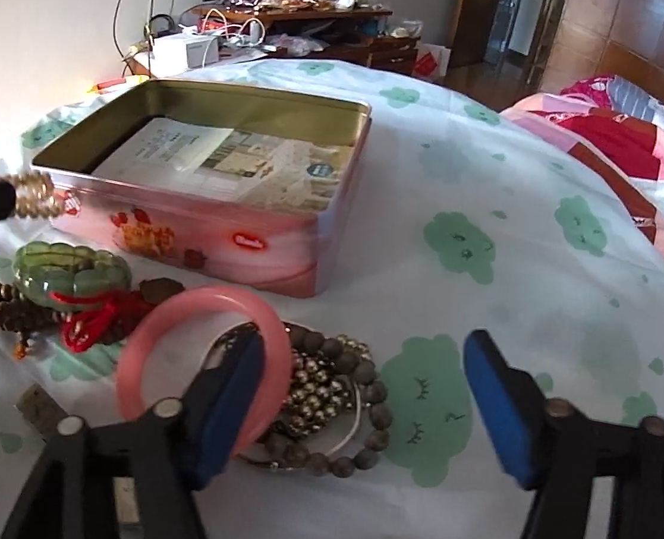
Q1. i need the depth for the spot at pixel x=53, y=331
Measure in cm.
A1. The camera is 14.3cm from the spot at pixel x=53, y=331.

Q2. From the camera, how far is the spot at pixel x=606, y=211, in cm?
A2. Maybe 24.6cm.

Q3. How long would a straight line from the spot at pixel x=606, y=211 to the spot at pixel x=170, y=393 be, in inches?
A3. Just about 13.2in.

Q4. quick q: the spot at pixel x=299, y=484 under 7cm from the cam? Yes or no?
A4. No

